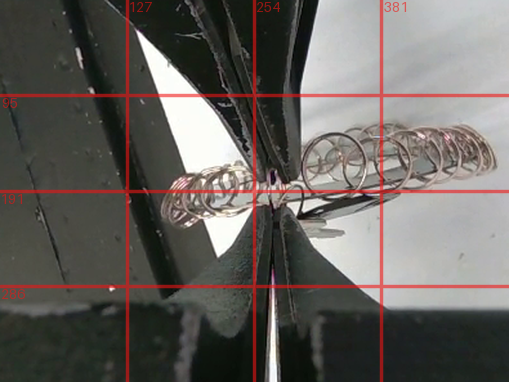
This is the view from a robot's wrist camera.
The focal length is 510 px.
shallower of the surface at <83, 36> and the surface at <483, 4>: the surface at <483, 4>
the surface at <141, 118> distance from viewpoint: 0.33m
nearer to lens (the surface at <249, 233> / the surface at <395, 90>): the surface at <249, 233>
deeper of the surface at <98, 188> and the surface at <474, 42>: the surface at <98, 188>
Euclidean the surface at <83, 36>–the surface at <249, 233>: 0.27m
